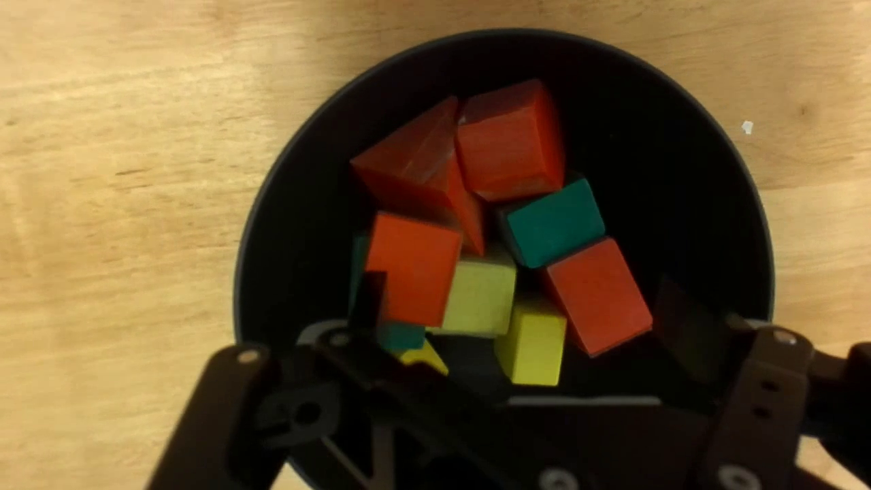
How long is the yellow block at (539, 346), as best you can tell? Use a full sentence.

Measured along its longest side, the yellow block at (539, 346) is about 3.5 cm.

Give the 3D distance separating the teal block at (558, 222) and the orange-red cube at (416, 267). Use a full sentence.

Measured point to point, the teal block at (558, 222) and the orange-red cube at (416, 267) are 5.5 cm apart.

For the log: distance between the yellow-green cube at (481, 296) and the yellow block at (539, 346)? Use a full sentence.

The distance of the yellow-green cube at (481, 296) from the yellow block at (539, 346) is about 2.8 cm.

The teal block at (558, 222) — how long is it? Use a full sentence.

From one end to the other, the teal block at (558, 222) is roughly 3.4 cm.

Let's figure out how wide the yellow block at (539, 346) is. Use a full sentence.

From the image, the width of the yellow block at (539, 346) is estimated at 2.2 cm.

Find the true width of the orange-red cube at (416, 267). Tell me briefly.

The orange-red cube at (416, 267) measures 2.8 cm across.

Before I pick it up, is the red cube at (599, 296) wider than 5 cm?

No.

